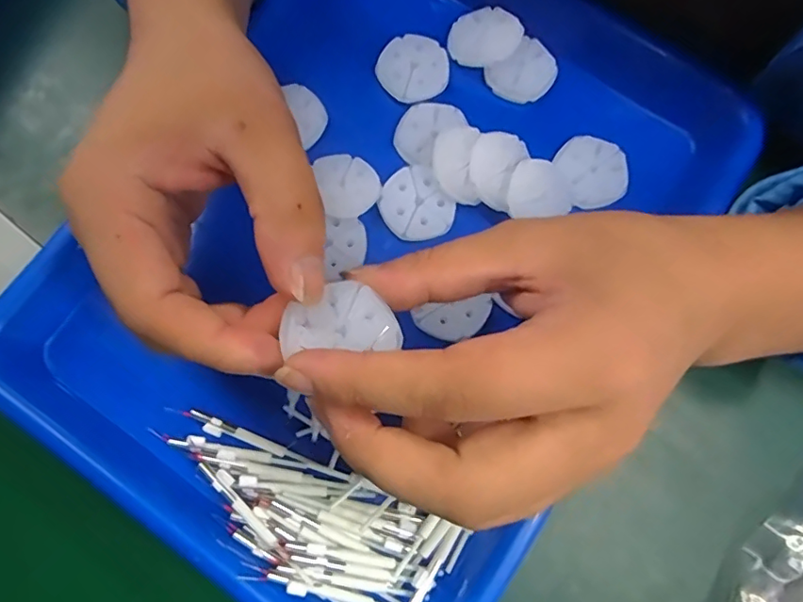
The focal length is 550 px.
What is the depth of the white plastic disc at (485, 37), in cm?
29.4
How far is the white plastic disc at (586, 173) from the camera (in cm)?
28.1
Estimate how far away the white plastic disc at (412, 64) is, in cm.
29.3
